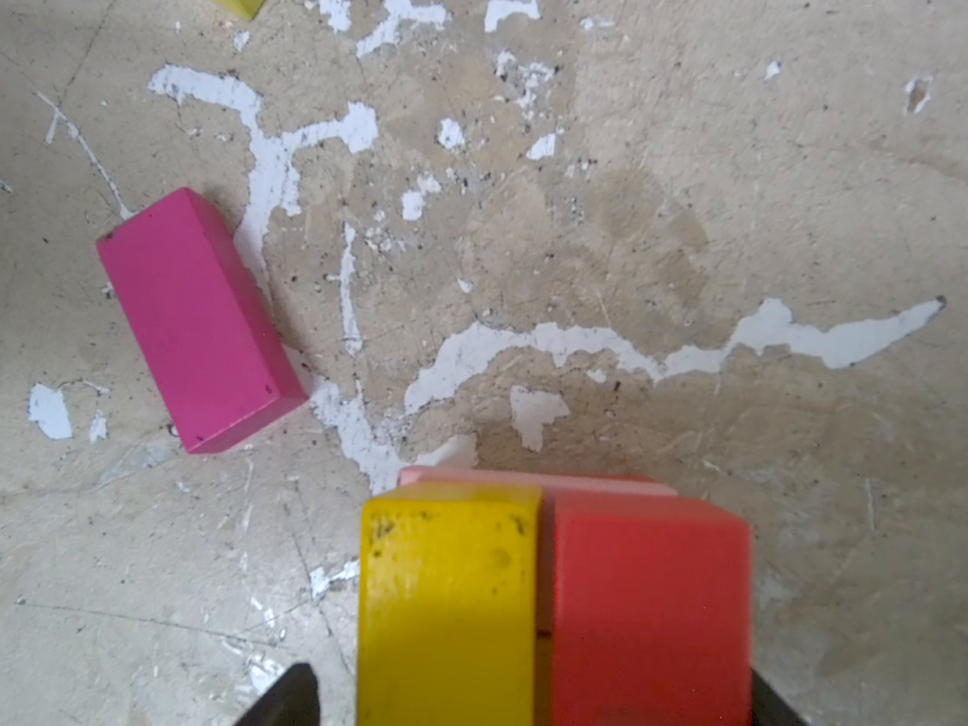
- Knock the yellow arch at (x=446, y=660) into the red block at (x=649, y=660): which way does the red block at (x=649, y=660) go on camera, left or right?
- Right
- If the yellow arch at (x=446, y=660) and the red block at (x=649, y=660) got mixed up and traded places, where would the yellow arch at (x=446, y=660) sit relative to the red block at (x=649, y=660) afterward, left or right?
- Right
